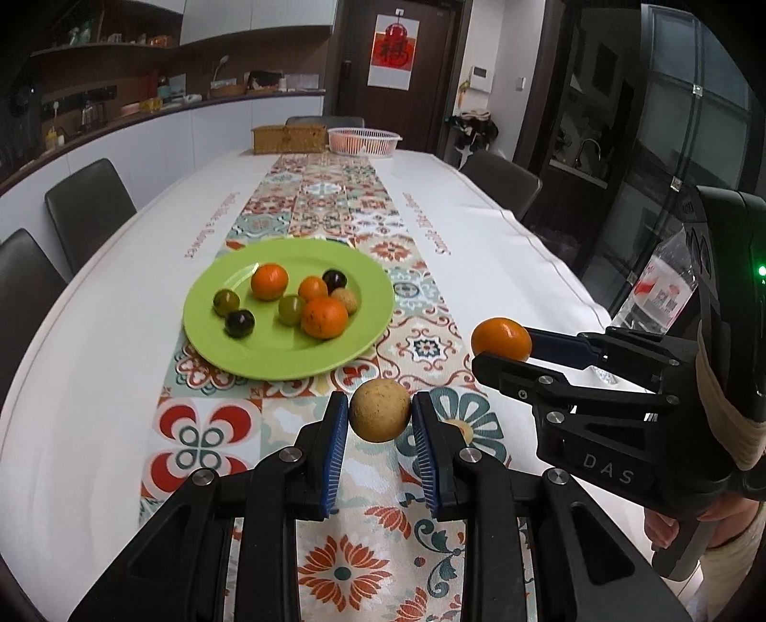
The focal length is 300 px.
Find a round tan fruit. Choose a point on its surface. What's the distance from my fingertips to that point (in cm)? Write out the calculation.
Where the fingertips would meet: at (379, 401), depth ≈ 13.1 cm
Round tan fruit: at (379, 410), depth ≈ 11.1 cm
Forward = object depth - fingertip depth = 11.1 - 13.1 = -2.0 cm
Right of the fingertips ≈ 0.0 cm
Down from the fingertips ≈ -0.1 cm
Straight-line distance = √(forward² + right² + down²) = √((-2.0)² + 0.0² + (-0.1)²) = 2.0 cm
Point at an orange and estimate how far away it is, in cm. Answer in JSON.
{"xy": [501, 338], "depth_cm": 15.6}
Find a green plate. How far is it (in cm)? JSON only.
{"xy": [230, 345], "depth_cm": 23.4}
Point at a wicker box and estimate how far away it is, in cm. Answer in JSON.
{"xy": [288, 139], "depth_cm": 81.5}
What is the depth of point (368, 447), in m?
0.20
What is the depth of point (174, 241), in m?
0.38
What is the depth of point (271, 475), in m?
0.07
